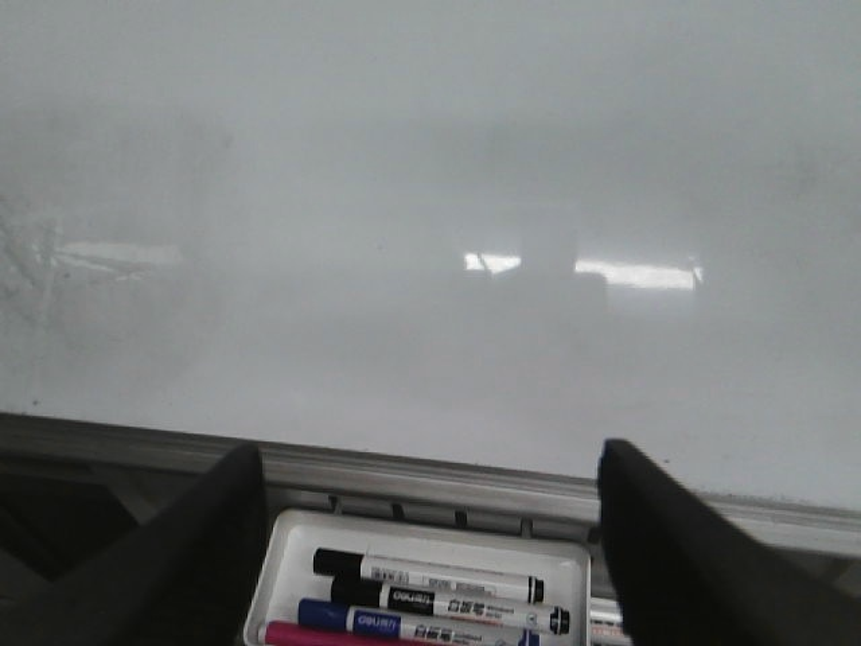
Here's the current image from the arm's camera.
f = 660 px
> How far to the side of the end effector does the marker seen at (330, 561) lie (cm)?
Left by 6.4 cm
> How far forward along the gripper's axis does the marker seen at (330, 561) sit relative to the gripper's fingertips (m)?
0.236 m
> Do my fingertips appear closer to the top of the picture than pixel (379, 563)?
Yes
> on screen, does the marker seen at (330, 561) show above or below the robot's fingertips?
Below
